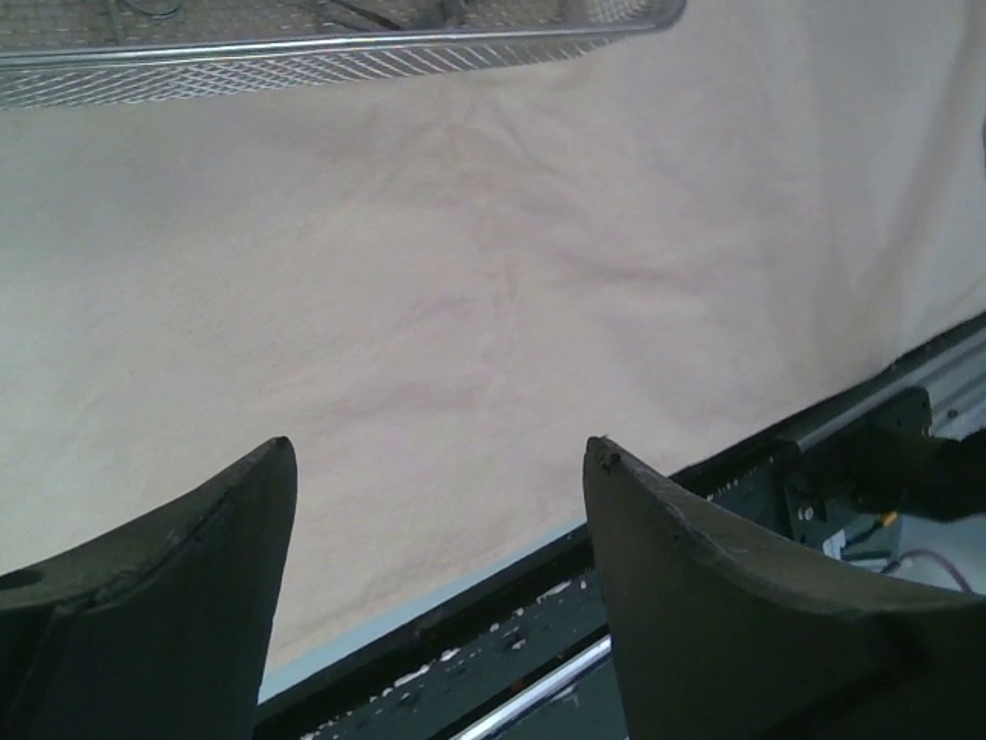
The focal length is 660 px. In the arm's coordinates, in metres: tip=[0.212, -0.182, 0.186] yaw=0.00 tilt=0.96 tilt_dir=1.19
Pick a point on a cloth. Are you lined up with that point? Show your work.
Cloth: at (453, 270)
Where the gripper would land if lowered straight down: (263, 405)
Offset right in the picture: about 0.099 m
Offset up in the picture: about 0.068 m
Picture right, in the arm's axes = (cos(yaw), sin(yaw)) = (cos(0.00), sin(0.00)) = (1.000, 0.000)
Picture up, in the arm's axes = (-sin(yaw), cos(yaw)) = (0.000, 1.000)
Move = offset right * picture right + offset up * picture up = 0.099 * (1.000, 0.000) + 0.068 * (0.000, 1.000) = (0.099, 0.068) m
Target = tip + move = (0.212, -0.182) + (0.099, 0.068) = (0.311, -0.114) m
Distance to move = sqrt(0.099^2 + 0.068^2) = 0.120 m
Lined up (within 0.02 m)? 0.120 >= 0.02, so no
